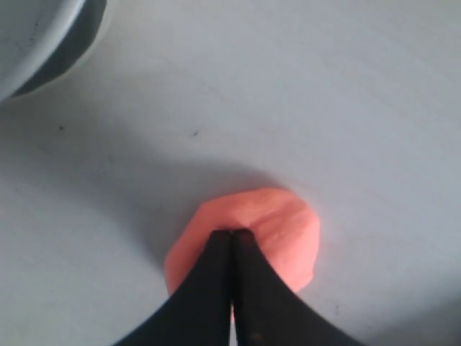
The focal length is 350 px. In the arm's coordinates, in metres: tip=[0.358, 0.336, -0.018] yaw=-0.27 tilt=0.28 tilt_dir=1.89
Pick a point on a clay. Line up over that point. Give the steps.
Clay: at (284, 223)
Spot straight below the gripper: (235, 252)
Gap right in the image ≈ 0.017 m
Gap up in the image ≈ 0.014 m
Image right, in the arm's axes = (cos(yaw), sin(yaw)) = (cos(-0.27), sin(-0.27)) = (0.964, -0.267)
Image up, in the arm's axes = (-sin(yaw), cos(yaw)) = (0.267, 0.964)
Move = gap right * image right + gap up * image up = 0.017 * (0.964, -0.267) + 0.014 * (0.267, 0.964) = (0.020, 0.009) m
Goal = tip + move = (0.358, 0.336) + (0.020, 0.009) = (0.378, 0.345) m
Distance to move = sqrt(0.020^2 + 0.009^2) = 0.022 m
Lined up before moving (within 0.02 m)? 0.022 >= 0.02, so no
